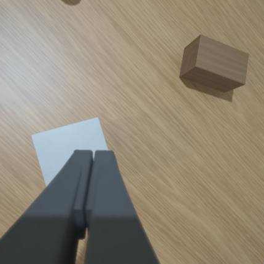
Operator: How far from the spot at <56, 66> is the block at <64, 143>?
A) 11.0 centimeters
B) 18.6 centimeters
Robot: A)
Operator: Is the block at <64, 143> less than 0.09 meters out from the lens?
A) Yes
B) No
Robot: B)
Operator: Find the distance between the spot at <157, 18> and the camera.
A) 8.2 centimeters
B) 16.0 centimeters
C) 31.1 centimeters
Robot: C)
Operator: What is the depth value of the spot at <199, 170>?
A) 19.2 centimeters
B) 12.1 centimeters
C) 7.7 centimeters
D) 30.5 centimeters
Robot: D)
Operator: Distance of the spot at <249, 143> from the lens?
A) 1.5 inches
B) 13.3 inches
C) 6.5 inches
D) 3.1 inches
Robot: B)
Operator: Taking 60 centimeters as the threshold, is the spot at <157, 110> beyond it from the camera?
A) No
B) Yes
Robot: A)
